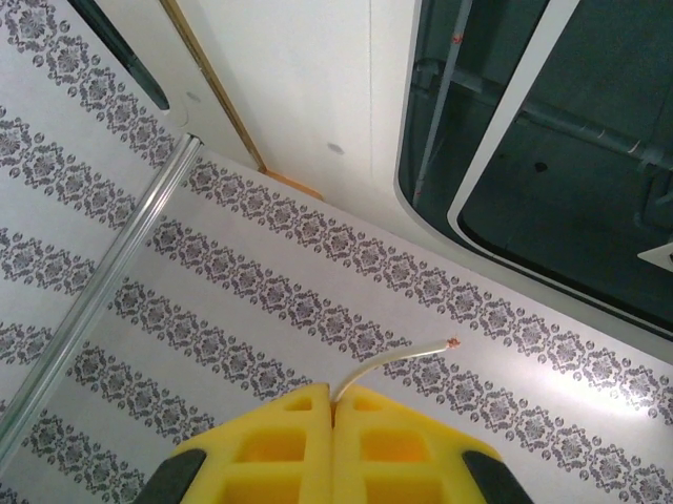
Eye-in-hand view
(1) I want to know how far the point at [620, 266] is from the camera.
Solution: Estimated at 128.2 in.
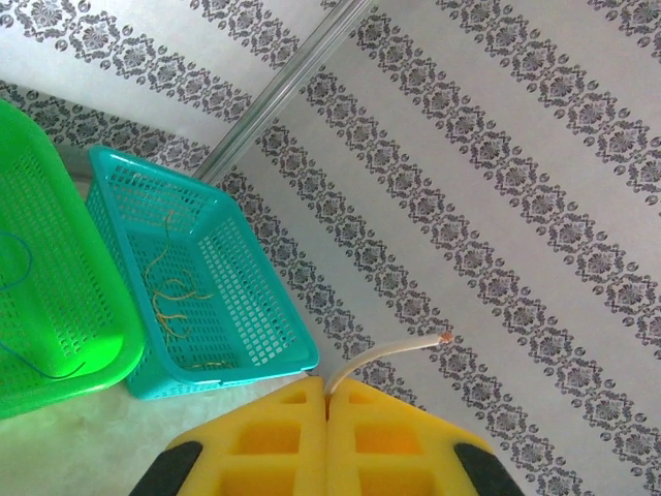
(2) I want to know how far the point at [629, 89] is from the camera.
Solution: Estimated at 22.8 in.
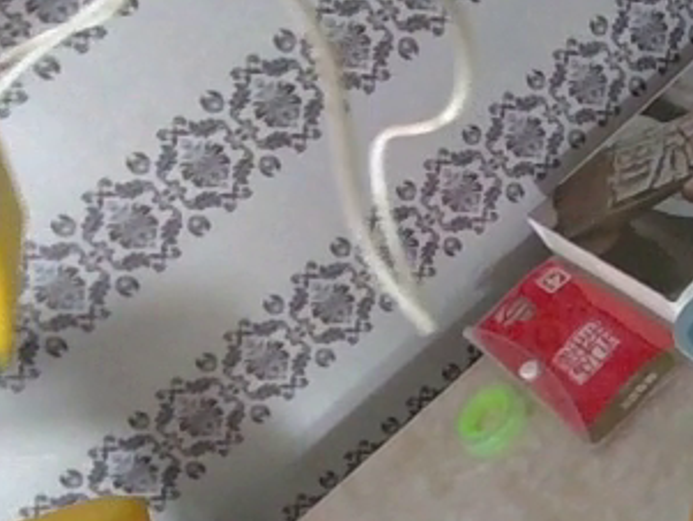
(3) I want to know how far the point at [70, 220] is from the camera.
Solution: Estimated at 22.6 in.
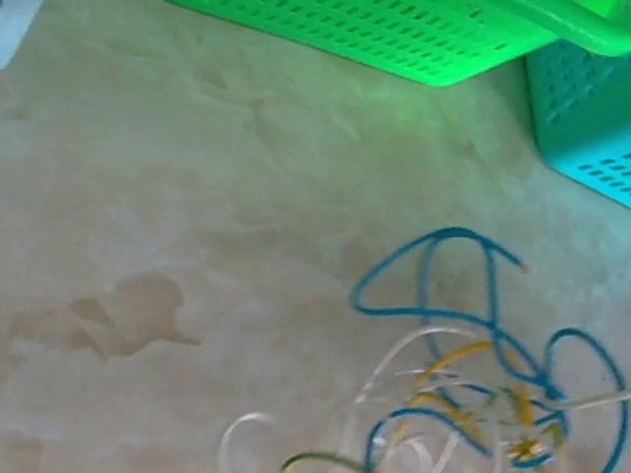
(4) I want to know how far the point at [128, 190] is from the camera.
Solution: Estimated at 9.6 in.
